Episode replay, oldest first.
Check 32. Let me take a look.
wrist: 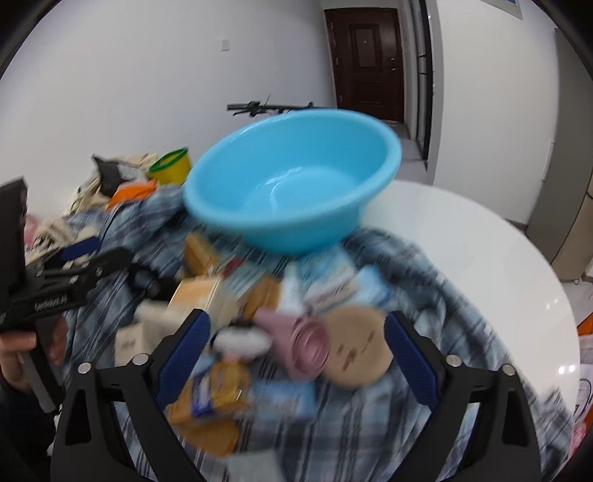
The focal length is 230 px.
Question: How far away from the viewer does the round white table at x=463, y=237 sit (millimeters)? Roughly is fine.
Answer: 305 mm.

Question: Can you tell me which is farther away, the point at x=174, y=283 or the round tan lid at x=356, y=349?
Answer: The point at x=174, y=283.

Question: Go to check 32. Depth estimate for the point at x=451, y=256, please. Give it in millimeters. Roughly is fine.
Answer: 283 mm.

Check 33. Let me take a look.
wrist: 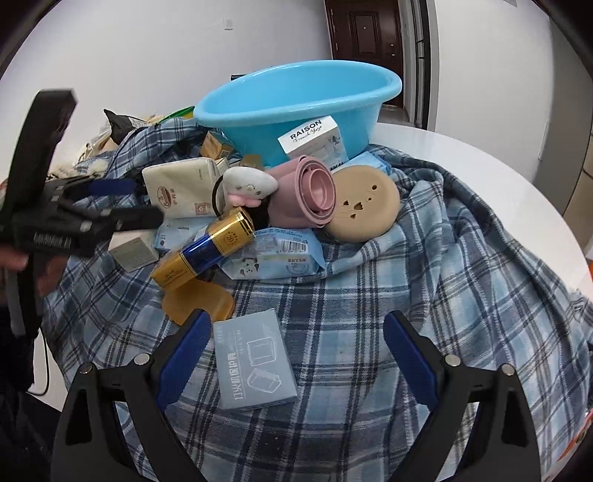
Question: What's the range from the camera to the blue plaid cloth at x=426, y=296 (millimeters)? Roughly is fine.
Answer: 139 mm.

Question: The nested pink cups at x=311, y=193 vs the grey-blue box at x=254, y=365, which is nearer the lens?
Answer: The grey-blue box.

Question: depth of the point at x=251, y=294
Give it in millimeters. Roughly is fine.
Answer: 187 mm.

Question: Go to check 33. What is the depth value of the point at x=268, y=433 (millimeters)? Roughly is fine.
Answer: 109 mm.

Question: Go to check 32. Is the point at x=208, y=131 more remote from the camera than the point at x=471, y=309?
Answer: Yes.

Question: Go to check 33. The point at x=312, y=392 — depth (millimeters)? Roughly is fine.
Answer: 127 mm.

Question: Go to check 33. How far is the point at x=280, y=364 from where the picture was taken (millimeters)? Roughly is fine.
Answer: 125 mm.

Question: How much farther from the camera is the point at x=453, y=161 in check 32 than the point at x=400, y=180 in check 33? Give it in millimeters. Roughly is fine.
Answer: 948 mm.

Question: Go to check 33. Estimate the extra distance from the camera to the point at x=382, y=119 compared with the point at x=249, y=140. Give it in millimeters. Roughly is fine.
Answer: 2439 mm.

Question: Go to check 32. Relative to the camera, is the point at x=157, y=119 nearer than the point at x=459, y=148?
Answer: Yes.

